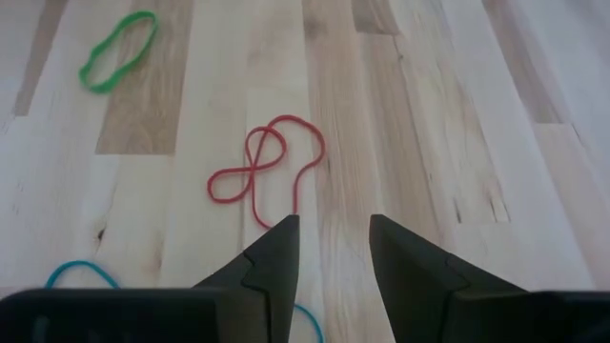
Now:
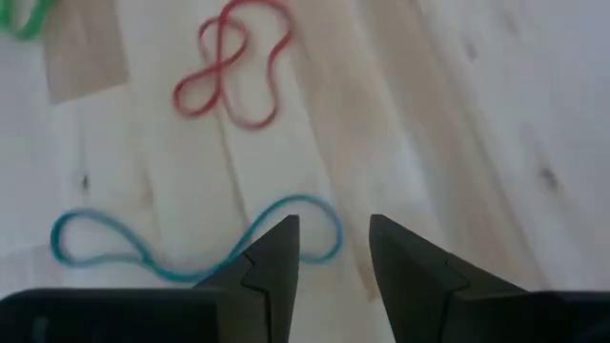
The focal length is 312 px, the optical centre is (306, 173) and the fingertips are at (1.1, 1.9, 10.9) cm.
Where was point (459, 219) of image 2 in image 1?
out of view
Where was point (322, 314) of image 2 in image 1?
out of view
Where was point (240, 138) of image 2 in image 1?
[254, 234]
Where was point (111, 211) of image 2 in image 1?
[117, 269]
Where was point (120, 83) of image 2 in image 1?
[165, 155]
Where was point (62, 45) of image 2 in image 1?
[124, 108]
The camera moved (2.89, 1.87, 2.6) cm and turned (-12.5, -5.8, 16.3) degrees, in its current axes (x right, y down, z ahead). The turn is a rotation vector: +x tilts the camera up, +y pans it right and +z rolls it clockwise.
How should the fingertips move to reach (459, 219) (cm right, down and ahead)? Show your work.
Same point in image 1: out of view, so can't triangulate
Estimated depth: about 14.8 cm
Right of the camera = (x - centre x) * depth / focal length = (459 - 306) * 14.8 / 312 = 7.3 cm
Down from the camera = (y - centre y) * depth / focal length = (219 - 173) * 14.8 / 312 = 2.2 cm
From the fingertips = (right, down, depth) - fingertips = (7.3, 2.2, 14.8) - (1.1, 1.9, 10.9) = (6.2, 0.3, 3.9) cm
Would closing now pinch that exact spot? no
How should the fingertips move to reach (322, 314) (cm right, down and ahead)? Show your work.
Same point in image 1: out of view, so can't triangulate
Estimated depth: about 14.3 cm
Right of the camera = (x - centre x) * depth / focal length = (322 - 306) * 14.3 / 312 = 0.7 cm
Down from the camera = (y - centre y) * depth / focal length = (314 - 173) * 14.3 / 312 = 6.5 cm
From the fingertips = (right, down, depth) - fingertips = (0.7, 6.5, 14.3) - (1.1, 1.9, 10.9) = (-0.4, 4.6, 3.4) cm
Would closing now pinch that exact spot? no
